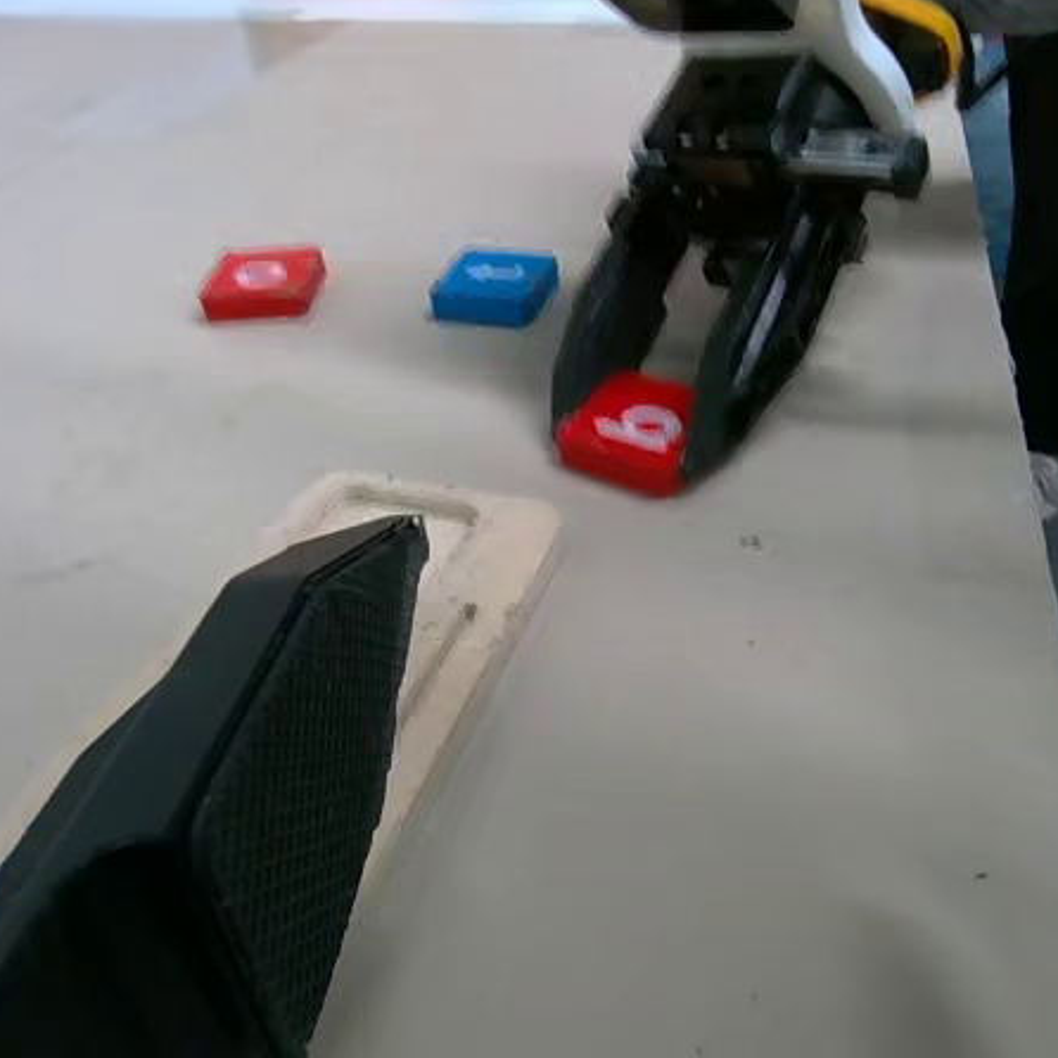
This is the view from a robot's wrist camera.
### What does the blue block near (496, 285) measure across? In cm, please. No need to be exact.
I'd put it at 4 cm.

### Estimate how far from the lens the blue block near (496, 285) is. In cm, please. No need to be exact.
About 28 cm from the camera.

